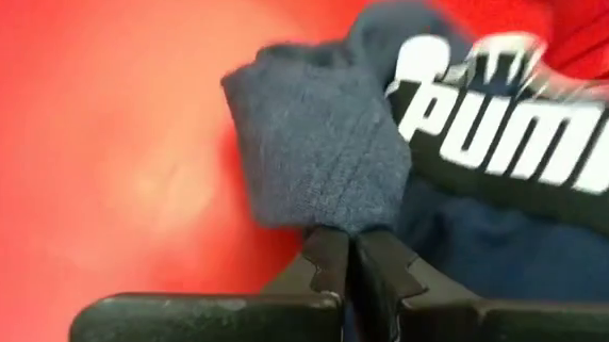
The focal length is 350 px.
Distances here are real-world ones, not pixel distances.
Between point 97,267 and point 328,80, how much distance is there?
0.506 feet

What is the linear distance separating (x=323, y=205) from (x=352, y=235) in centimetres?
1.7

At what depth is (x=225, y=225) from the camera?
7.69 inches

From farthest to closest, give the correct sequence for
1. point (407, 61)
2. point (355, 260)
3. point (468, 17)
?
point (468, 17)
point (407, 61)
point (355, 260)

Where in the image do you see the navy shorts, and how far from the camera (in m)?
(324, 156), 0.112 m

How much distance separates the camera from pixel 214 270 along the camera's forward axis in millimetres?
188

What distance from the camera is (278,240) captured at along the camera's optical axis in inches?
7.80

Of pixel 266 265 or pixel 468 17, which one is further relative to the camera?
pixel 468 17

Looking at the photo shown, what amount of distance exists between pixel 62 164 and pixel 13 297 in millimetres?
70

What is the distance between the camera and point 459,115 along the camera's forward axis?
140 millimetres

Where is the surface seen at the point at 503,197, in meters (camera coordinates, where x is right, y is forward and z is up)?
(0.076, 0.131, -0.010)

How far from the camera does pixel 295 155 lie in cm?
11.5

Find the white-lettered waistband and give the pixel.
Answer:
(515,113)

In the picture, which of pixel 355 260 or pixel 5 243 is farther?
pixel 5 243

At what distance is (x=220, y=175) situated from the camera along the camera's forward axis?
20.2cm

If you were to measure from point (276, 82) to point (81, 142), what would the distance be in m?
0.133

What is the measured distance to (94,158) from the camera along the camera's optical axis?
0.193 m

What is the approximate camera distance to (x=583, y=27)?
0.805ft

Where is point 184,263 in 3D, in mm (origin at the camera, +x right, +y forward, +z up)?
(-65, 187, -50)
